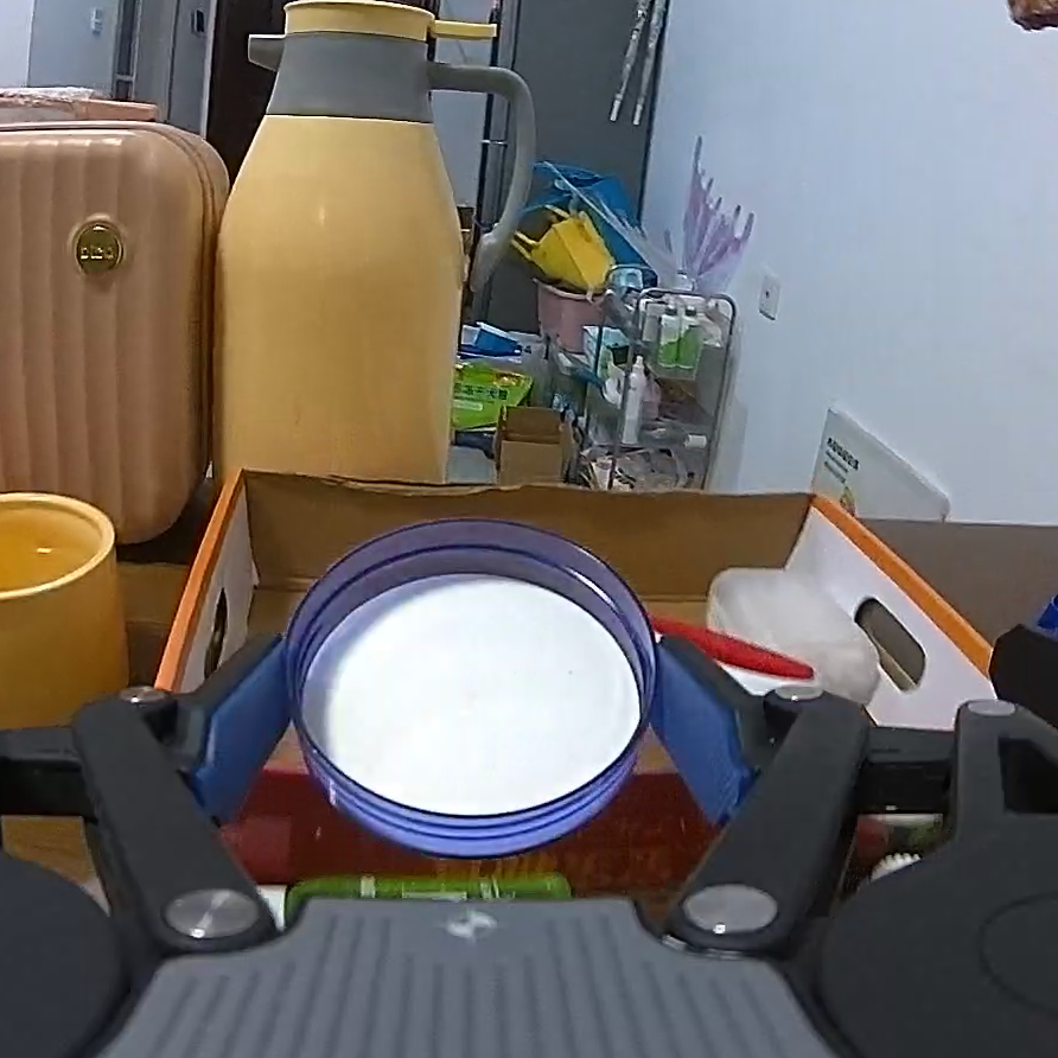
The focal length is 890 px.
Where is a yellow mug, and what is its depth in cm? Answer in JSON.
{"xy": [11, 613], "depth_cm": 29.4}
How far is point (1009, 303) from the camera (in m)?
1.031
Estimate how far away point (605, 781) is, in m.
0.131
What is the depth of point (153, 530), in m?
0.472
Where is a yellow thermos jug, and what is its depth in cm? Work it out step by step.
Position in the image: (343, 269)
Edges: (331, 477), (407, 4)
Apparent span = sqrt((407 - 331)^2 + (477 - 4)^2) = 479 px
Physical span: about 25.2 cm
Depth = focal length * physical span / apparent span = 890 * 25.2 / 479 = 46.8 cm
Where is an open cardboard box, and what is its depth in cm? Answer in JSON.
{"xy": [847, 566], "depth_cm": 44.3}
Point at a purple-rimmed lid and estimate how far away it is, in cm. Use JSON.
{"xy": [470, 687], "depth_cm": 15.2}
